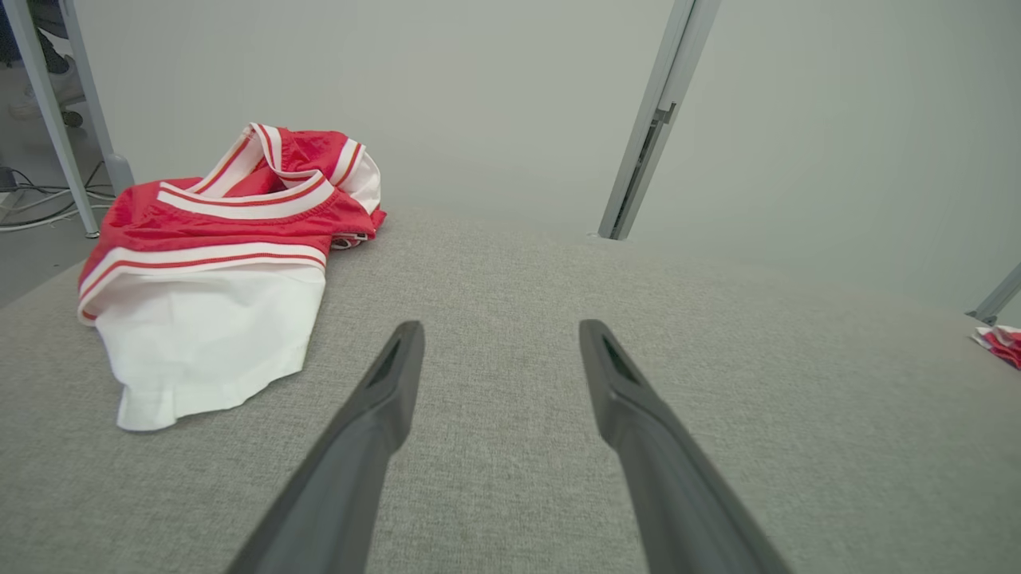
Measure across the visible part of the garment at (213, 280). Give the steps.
Physical size ≈ 23.0 cm
Edges: (103, 338), (380, 193)
Apparent size = √((380 − 103)² + (338 − 193)²) = 313 px
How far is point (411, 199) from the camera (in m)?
0.786
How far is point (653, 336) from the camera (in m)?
0.292
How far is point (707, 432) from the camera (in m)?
0.225
